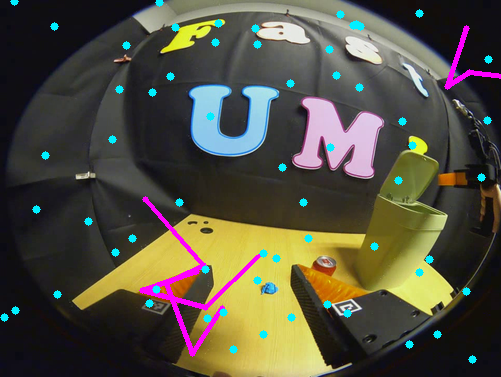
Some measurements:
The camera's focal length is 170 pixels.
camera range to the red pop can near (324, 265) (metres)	0.323
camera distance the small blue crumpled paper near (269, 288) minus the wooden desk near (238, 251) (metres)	-0.188
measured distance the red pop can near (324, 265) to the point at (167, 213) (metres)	0.704
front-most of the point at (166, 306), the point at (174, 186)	point at (166, 306)
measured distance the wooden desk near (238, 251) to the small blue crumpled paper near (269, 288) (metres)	0.210
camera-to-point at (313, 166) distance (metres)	0.594
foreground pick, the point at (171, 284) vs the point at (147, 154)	point at (171, 284)
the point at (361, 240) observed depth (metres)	0.621
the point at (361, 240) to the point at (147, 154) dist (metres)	1.080
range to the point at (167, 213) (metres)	0.728
